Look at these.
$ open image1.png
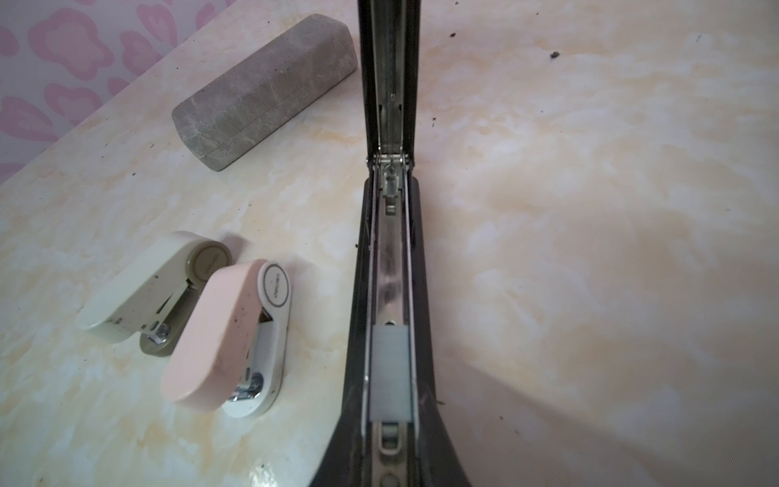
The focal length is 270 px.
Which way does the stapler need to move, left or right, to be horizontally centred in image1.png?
right
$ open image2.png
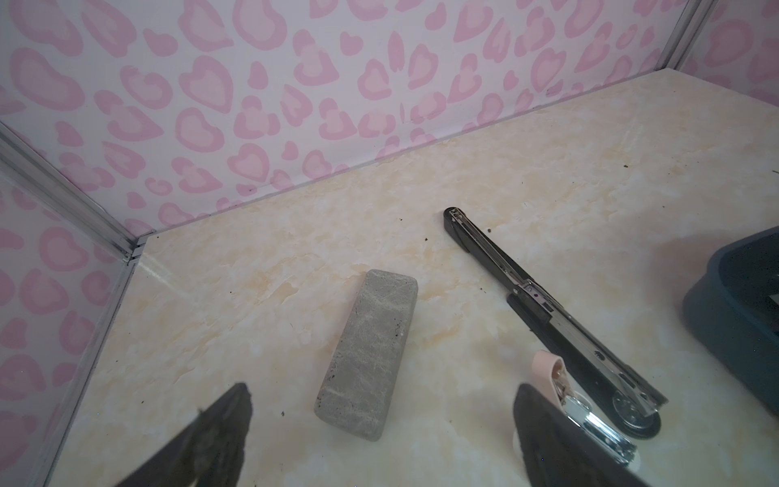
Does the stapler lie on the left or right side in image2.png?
right
